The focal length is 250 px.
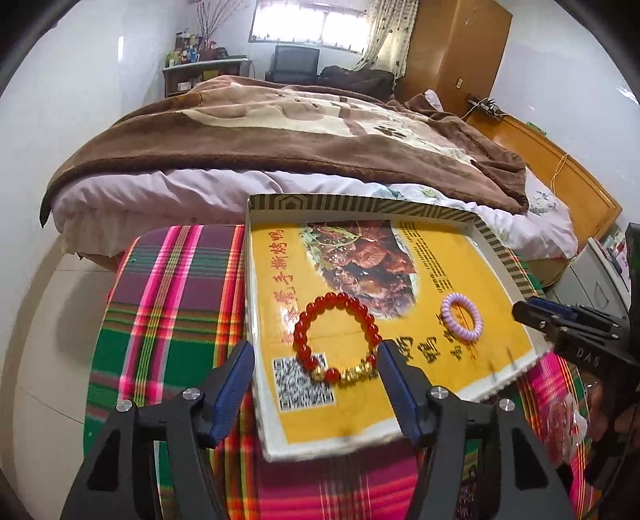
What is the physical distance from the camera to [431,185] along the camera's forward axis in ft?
1.743

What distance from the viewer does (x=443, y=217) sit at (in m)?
0.305

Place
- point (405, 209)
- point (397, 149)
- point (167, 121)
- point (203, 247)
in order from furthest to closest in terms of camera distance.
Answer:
point (397, 149) → point (167, 121) → point (405, 209) → point (203, 247)

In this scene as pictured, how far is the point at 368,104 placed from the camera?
1.255m

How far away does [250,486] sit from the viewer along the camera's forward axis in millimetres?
109

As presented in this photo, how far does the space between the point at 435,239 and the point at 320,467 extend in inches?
11.31

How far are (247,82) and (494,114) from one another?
1759 mm

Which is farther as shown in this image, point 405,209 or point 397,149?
point 397,149

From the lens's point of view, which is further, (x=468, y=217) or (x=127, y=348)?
(x=468, y=217)

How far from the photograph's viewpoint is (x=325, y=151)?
20.40 inches

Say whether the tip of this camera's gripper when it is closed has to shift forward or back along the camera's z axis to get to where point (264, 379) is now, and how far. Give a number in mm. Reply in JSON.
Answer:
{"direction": "forward", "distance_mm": 27}

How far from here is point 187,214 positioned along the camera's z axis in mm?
385

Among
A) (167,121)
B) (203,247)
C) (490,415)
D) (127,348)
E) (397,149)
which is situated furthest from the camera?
(397,149)

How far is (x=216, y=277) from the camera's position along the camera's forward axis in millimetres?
205

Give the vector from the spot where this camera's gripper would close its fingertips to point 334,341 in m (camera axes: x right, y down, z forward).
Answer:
(0.013, 0.012, 0.052)

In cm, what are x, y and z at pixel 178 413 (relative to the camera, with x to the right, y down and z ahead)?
(-4.6, 4.4, 6.3)

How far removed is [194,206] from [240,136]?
25.7 centimetres

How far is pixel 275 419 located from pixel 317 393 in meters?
0.035

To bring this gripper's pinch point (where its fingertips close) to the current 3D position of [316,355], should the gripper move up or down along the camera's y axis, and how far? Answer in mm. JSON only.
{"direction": "down", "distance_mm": 20}

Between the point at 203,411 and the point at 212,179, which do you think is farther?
the point at 212,179

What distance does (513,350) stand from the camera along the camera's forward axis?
0.663 feet

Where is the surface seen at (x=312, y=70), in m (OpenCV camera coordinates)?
(-0.044, -1.968, 1.688)

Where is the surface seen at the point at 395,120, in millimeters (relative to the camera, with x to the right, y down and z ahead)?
(404, -829, 1038)

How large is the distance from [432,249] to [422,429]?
0.830ft

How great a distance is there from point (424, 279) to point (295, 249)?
13.6 centimetres

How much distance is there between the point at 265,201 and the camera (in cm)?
24.0

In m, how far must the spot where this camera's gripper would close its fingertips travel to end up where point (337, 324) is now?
0.064
